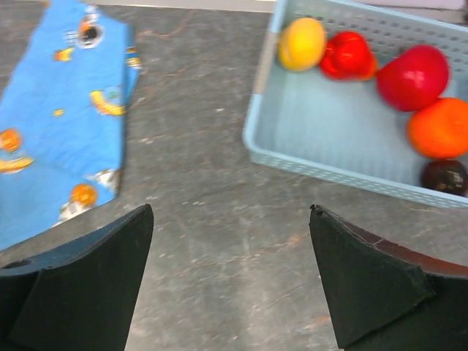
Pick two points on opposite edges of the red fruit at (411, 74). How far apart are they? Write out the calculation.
True span ≈ 6.9 cm
Edge pixels: (399, 56), (431, 103)
Span in the image = √((431 − 399)² + (103 − 56)²) = 57 px
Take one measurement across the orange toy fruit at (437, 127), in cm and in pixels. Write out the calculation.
True span ≈ 7.3 cm
Edge pixels: (437, 99), (437, 159)
Span in the image = 159 − 99 = 60 px
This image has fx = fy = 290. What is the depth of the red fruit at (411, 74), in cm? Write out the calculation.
Depth = focal length × true span ÷ span in the image = 290 × 6.9 ÷ 57 = 35.1 cm
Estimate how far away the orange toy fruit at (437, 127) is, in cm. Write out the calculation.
Depth = focal length × true span ÷ span in the image = 290 × 7.3 ÷ 60 = 35.3 cm
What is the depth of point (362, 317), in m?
0.089
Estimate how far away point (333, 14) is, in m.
0.354
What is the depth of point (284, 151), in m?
0.386
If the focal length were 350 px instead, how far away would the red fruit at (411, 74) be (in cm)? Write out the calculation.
Depth = focal length × true span ÷ span in the image = 350 × 6.9 ÷ 57 = 42.4 cm
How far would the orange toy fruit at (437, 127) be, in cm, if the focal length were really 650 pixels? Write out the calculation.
Depth = focal length × true span ÷ span in the image = 650 × 7.3 ÷ 60 = 79.1 cm
